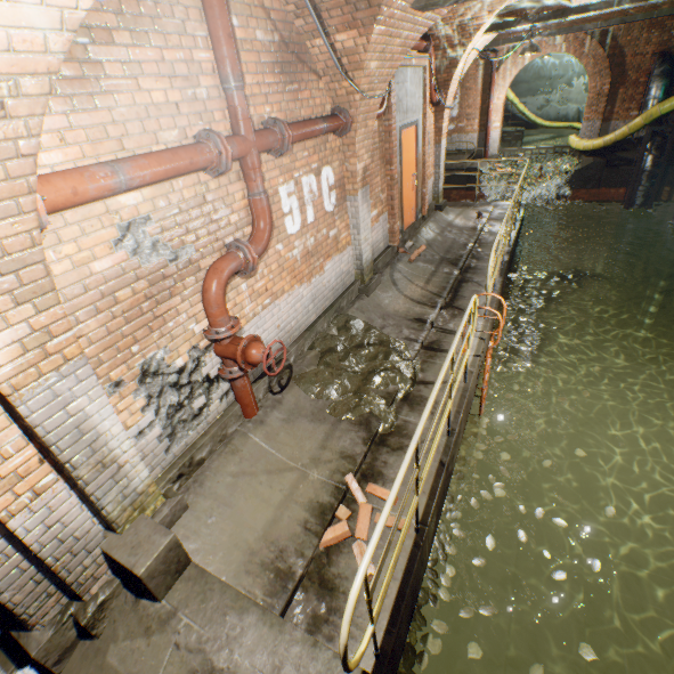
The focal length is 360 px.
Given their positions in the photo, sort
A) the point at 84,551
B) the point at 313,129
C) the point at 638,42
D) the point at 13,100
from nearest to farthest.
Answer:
the point at 13,100, the point at 84,551, the point at 313,129, the point at 638,42

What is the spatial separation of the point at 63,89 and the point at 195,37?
1.33 m

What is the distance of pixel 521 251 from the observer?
1145 cm

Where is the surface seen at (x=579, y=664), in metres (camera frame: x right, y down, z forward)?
(4.12, 5.55, 6.42)

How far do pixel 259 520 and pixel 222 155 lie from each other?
11.1 ft

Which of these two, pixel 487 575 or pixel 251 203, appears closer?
pixel 251 203

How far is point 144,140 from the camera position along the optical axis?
9.09 ft

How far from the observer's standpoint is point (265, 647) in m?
2.65

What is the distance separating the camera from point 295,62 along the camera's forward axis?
4.19 metres

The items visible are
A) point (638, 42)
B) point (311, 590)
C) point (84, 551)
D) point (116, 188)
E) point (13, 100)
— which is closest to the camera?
point (13, 100)

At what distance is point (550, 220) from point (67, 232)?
17.8m

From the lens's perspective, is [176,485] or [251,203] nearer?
[176,485]

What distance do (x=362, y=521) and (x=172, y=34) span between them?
4514mm

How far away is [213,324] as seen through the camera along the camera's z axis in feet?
11.8

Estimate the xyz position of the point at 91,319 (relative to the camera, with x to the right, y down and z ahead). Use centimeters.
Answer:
(-182, -13, 266)

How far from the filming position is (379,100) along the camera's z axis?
17.7 ft

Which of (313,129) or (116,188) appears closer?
(116,188)

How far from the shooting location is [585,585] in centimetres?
743

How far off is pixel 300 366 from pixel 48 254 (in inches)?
125

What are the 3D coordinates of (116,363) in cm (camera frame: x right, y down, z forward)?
(-176, 21, 289)

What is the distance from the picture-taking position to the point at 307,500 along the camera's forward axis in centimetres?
373

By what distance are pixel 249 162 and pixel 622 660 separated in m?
9.77

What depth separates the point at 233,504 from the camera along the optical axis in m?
3.63
